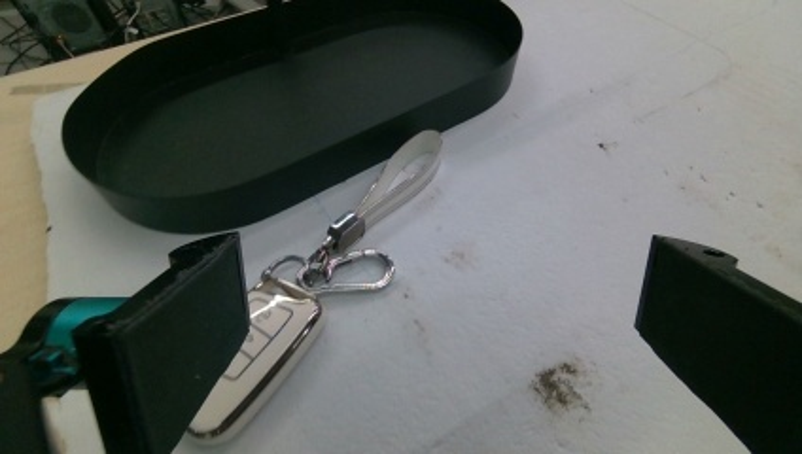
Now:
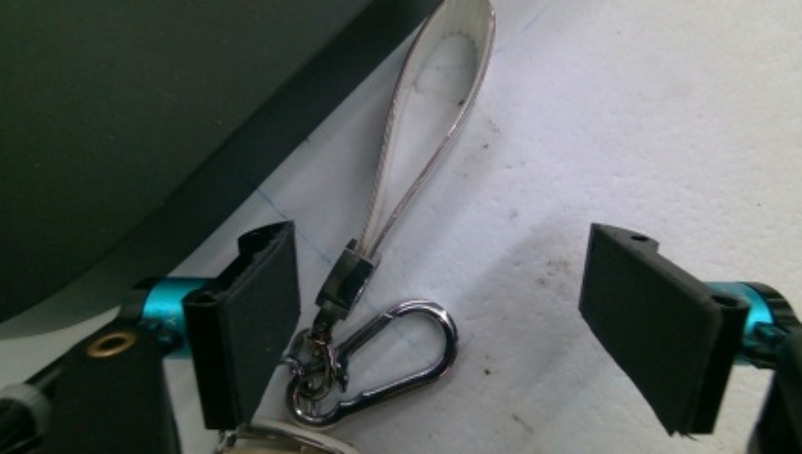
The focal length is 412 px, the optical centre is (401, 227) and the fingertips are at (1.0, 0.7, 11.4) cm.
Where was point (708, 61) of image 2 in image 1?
[557, 182]
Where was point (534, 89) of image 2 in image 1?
[463, 179]
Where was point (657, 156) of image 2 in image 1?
[522, 217]
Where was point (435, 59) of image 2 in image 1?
[415, 160]
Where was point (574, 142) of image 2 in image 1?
[479, 204]
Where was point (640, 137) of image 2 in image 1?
[515, 207]
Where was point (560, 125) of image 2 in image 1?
[473, 196]
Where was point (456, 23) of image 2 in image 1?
[429, 148]
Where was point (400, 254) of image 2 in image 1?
[376, 235]
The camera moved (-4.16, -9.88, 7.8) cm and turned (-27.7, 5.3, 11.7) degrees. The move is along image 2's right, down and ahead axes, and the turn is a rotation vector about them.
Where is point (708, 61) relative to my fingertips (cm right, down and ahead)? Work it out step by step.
Same point in image 1: (557, 182)
Lens distortion: small
Without the rotation = (557, 182) rotated by (27.7, -5.3, -11.7) degrees = (505, -79)
Parallax in x = 505 − 708 = -203 px
Pixels from centre = 505 − 401 = 104 px
Depth = (focal length × move right − pixels from centre × move ahead) / parallax = (412 × (-4.16) − 104 × 7.8) / (-203) = (-1713.92 − 811.2) / (-203) = -2525.12 / (-203) = 12.4 cm
Right of the camera ≈ 9.4 cm
Down from the camera ≈ -5.1 cm
From the fingertips = (right, down, depth) − fingertips = (9.4, -5.1, 12.4) − (1.0, 0.7, 11.4) = (8.4, -5.8, 1.0) cm
Is that point where the fingertips would close? no
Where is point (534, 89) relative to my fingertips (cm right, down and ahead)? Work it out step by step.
Same point in image 1: (463, 179)
Lens distortion: small
Without the rotation = (463, 179) rotated by (27.7, -5.3, -11.7) degrees = (396, -62)
Parallax in y = -62 − 89 = -151 px
Pixels from centre = -62 − 227 = -289 px
Depth = (focal length × move down − pixels from centre × move ahead) / parallax = (412 × (-9.88) − (-289) × 7.8) / (-151) = (-4070.56 − (-2254.2)) / (-151) = -1816.36 / (-151) = 12.0 cm
Right of the camera = (x − centre x) × depth / focal length = (534 − 401) × 12.0 / 412 = 3.9 cm
Down from the camera = (y − centre y) × depth / focal length = (89 − 227) × 12.0 / 412 = -4.0 cm
From the fingertips = (right, down, depth) − fingertips = (3.9, -4.0, 12.0) − (1.0, 0.7, 11.4) = (2.9, -4.7, 0.6) cm
Is that point where the fingertips would close? no
